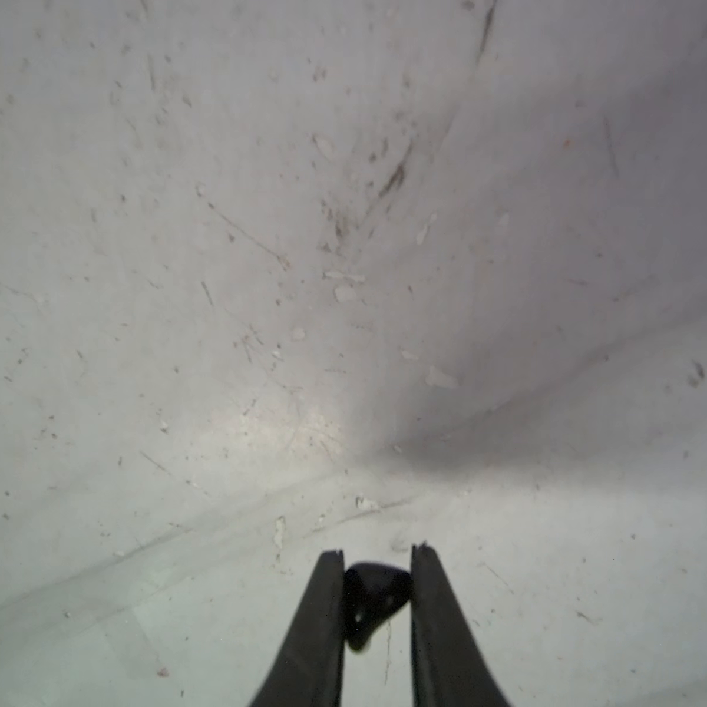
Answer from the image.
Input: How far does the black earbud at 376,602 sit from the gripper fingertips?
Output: The distance separating the black earbud at 376,602 from the fingertips is 0.7cm.
